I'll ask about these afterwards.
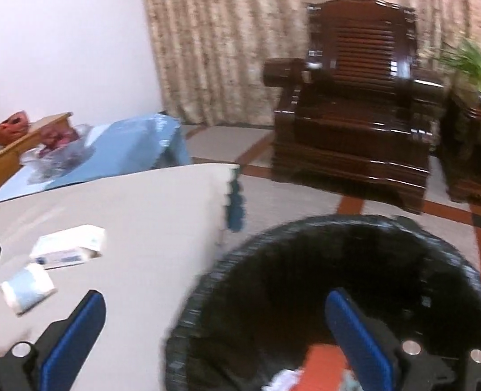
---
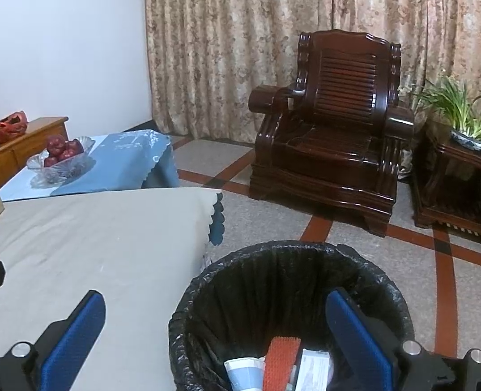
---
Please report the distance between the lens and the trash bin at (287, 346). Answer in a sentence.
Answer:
The trash bin at (287, 346) lies at roughly 0.48 meters from the camera.
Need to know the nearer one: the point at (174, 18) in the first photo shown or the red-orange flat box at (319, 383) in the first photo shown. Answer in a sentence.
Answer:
Looking at the point at (174, 18) in the first photo shown and the red-orange flat box at (319, 383) in the first photo shown, what sits nearer the lens is the red-orange flat box at (319, 383) in the first photo shown.
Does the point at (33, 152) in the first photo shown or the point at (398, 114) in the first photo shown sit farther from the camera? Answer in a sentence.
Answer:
Seen from the camera, of the point at (33, 152) in the first photo shown and the point at (398, 114) in the first photo shown the further one is the point at (398, 114) in the first photo shown.
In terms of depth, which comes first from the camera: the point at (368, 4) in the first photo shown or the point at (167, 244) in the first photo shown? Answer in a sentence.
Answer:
Of the two, the point at (368, 4) in the first photo shown and the point at (167, 244) in the first photo shown, the one nearest the camera is the point at (167, 244) in the first photo shown.
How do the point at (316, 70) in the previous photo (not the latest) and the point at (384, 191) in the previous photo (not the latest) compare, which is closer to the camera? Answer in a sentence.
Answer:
Measured from the camera, the closer of the point at (316, 70) in the previous photo (not the latest) and the point at (384, 191) in the previous photo (not the latest) is the point at (384, 191) in the previous photo (not the latest).
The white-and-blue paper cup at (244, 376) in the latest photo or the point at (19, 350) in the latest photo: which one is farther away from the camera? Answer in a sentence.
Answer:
As for the white-and-blue paper cup at (244, 376) in the latest photo and the point at (19, 350) in the latest photo, the farther away is the white-and-blue paper cup at (244, 376) in the latest photo.
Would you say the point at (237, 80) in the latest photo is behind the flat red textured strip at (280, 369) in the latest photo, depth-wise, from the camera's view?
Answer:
yes
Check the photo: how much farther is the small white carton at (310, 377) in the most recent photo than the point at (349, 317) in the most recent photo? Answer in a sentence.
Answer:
The depth of the small white carton at (310, 377) in the most recent photo minus the depth of the point at (349, 317) in the most recent photo comes out to 0.31 meters.
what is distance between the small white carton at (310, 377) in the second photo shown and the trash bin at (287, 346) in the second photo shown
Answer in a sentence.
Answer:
A string stretched from the small white carton at (310, 377) in the second photo shown to the trash bin at (287, 346) in the second photo shown would measure 0.09 meters.
